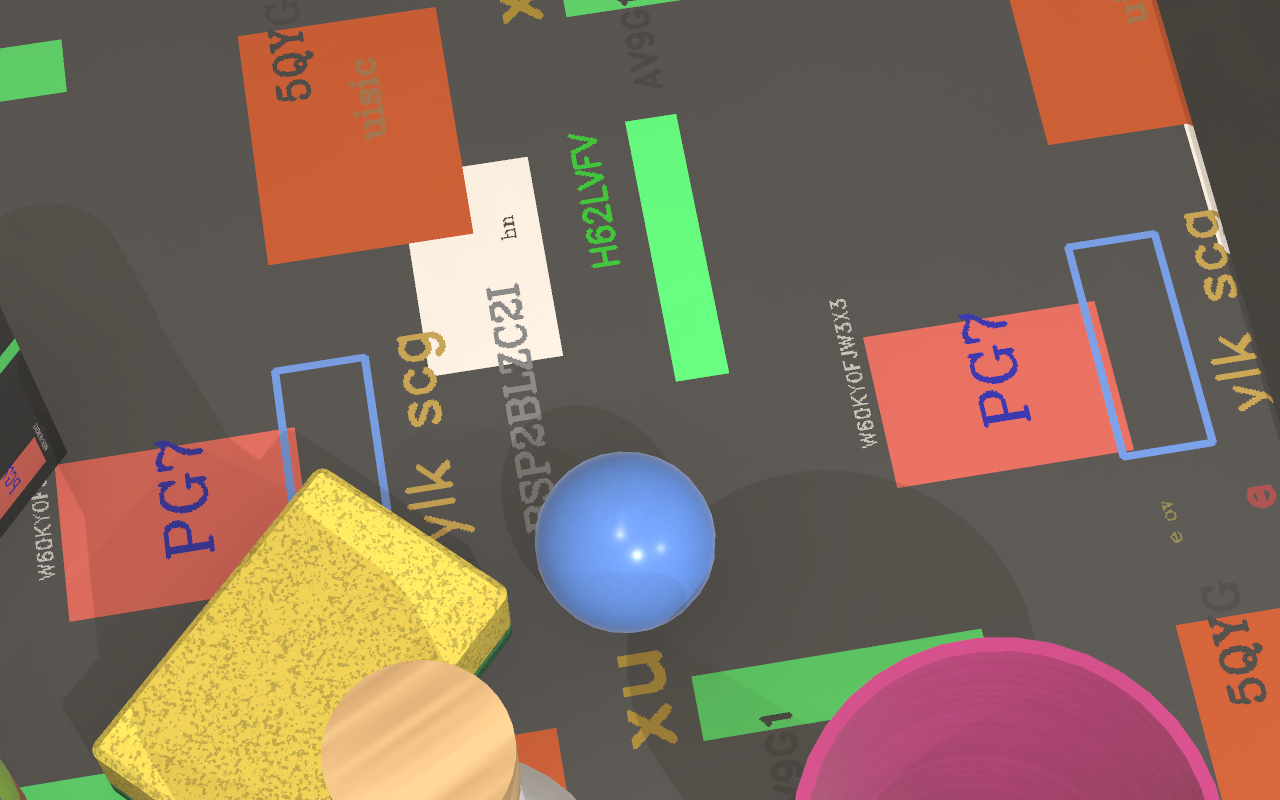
**What's the depth to the ball at (625, 542)?**
66.2 centimeters.

**If I'm looking through this camera, how far away is the sponge at (297, 650)?**
66.5 centimeters.

**Pixel (875, 668) closer than 40 centimeters to the lens?**
No.

**How far is pixel (451, 706) from where the picture was taken?**
44.7 centimeters.

**Compute the norm of the vector from the ball at (625, 542) to the sponge at (297, 650).**
8.0 centimeters.

**Say which is more distant from the camera: pixel (1074, 62) or pixel (1054, 649).**
Pixel (1074, 62).

